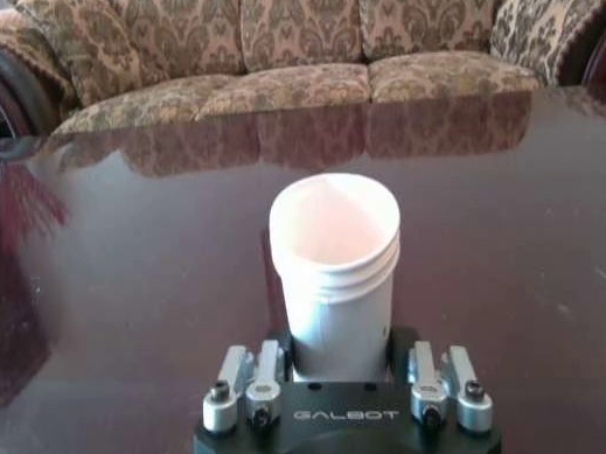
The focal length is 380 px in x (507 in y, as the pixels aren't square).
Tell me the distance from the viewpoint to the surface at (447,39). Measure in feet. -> 5.0 ft.
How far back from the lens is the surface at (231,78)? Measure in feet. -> 5.4 ft.
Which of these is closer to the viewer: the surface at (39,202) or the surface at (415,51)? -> The surface at (39,202).
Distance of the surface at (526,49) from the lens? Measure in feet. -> 4.0 ft.
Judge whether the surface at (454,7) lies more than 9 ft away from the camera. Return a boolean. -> False
